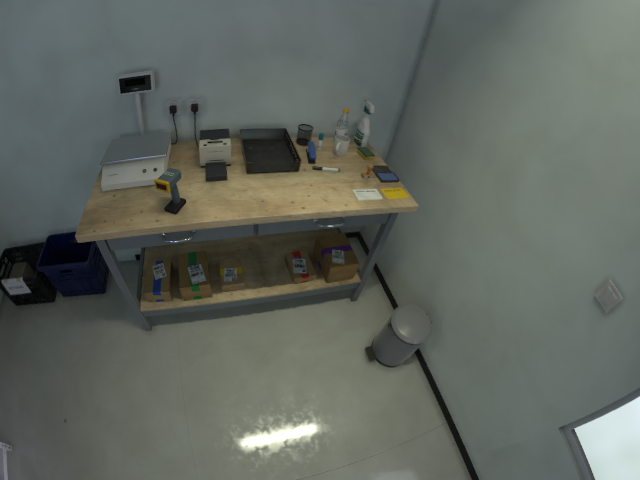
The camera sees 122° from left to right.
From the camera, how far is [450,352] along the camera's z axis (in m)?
1.489

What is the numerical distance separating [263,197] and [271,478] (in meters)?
1.364

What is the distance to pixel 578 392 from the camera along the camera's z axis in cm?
73.7

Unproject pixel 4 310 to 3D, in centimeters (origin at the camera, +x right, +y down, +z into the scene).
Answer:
(-233.5, 52.2, 129.2)

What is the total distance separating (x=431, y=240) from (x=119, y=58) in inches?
73.17

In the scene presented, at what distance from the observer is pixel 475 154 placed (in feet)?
3.991

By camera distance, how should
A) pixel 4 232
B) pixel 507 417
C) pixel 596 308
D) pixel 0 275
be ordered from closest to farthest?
pixel 596 308 → pixel 507 417 → pixel 4 232 → pixel 0 275

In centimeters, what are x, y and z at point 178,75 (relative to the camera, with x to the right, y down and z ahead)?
(-66.9, -77.8, 116.5)

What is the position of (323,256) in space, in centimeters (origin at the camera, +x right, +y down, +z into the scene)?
(2.0, 9.6, 175.6)

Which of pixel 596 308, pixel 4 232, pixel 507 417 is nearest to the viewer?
pixel 596 308

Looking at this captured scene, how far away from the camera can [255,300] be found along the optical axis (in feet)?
5.467

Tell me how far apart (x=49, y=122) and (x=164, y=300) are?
46.31 inches

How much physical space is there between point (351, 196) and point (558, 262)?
914 millimetres

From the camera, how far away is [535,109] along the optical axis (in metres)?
0.867

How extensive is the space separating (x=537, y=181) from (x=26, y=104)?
2.366 meters

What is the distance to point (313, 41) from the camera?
1247mm

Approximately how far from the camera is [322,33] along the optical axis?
122.5 centimetres

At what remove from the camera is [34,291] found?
1479mm

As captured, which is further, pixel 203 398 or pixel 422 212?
pixel 422 212

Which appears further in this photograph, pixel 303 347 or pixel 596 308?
pixel 303 347

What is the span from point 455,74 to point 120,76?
1580 millimetres

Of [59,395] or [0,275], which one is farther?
[0,275]

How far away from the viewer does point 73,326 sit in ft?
4.702
